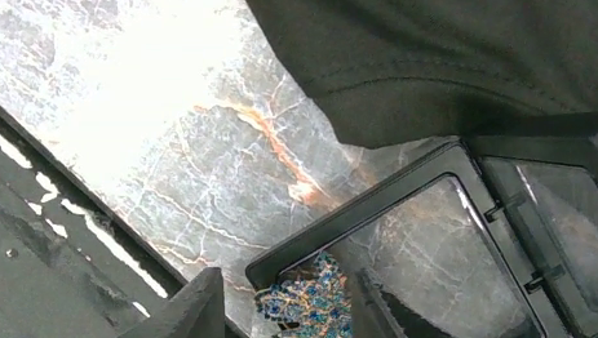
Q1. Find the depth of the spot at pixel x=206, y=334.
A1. around 10.8 cm

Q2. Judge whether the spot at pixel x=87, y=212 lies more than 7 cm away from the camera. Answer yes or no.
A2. yes

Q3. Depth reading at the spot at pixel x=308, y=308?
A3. around 15.7 cm

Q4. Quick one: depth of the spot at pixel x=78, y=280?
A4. around 16.4 cm

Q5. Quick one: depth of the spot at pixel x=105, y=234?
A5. around 16.3 cm

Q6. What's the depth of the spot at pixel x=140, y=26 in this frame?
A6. around 15.8 cm

